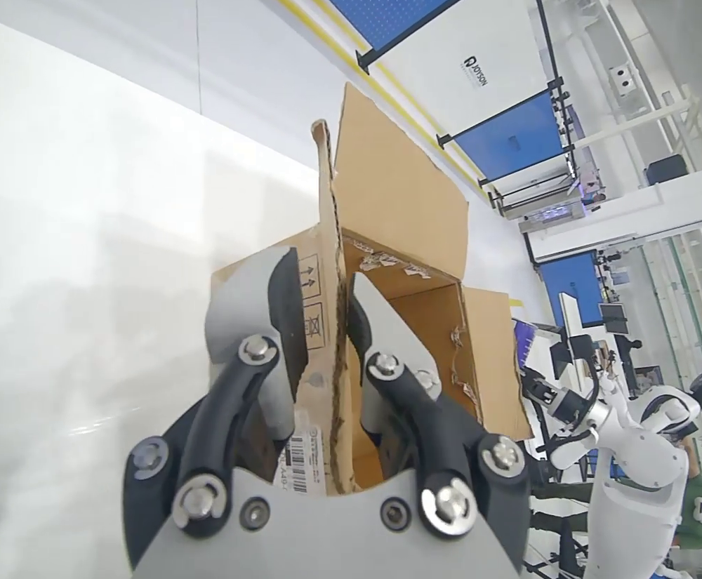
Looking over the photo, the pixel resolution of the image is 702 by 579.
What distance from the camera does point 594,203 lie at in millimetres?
6126

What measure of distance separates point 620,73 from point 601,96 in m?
0.499

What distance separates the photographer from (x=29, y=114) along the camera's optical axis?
0.237 meters

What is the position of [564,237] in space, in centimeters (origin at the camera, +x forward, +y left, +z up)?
(637.2, -393.9, 96.5)

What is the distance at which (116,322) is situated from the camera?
265 millimetres

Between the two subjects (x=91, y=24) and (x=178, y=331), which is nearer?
(x=178, y=331)

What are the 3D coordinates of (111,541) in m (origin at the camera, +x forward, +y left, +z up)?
(0.231, 0.179, -0.189)

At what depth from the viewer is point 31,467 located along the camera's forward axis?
0.203 meters

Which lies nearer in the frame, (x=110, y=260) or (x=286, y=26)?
(x=110, y=260)

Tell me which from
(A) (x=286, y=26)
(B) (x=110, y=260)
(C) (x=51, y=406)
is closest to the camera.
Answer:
(C) (x=51, y=406)

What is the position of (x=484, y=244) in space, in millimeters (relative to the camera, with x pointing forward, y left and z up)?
(4122, -1593, 542)

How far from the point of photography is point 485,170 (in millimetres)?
4230

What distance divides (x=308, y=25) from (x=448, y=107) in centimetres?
155.1

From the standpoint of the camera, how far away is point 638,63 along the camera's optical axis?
604.0 cm

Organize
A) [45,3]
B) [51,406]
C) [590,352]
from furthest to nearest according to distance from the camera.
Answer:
1. [45,3]
2. [590,352]
3. [51,406]

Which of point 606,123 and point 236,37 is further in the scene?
point 606,123

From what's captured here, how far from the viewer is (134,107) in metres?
0.313

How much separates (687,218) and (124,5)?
744.7 centimetres

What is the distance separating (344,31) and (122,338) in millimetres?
2560

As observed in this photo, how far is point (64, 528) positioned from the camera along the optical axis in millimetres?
209

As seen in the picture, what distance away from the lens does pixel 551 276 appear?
6.494 metres

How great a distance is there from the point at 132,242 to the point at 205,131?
178 millimetres

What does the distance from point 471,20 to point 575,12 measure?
619.4 centimetres
